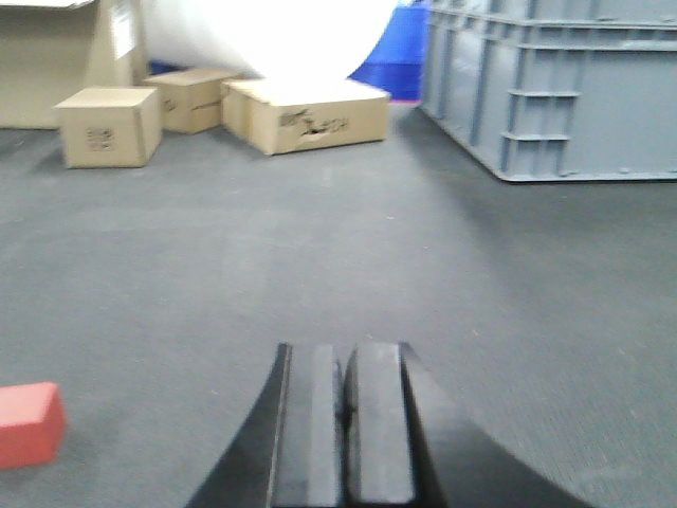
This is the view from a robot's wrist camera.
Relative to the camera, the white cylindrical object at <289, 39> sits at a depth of 109.9 cm.
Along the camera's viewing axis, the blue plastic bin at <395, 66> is 153.0 cm out.
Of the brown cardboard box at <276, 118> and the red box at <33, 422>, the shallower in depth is the red box.
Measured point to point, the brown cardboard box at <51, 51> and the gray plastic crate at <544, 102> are 84.7 cm apart.
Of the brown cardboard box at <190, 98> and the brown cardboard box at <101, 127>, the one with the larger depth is the brown cardboard box at <190, 98>.
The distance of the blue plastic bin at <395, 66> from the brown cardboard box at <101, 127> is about 96.4 cm.
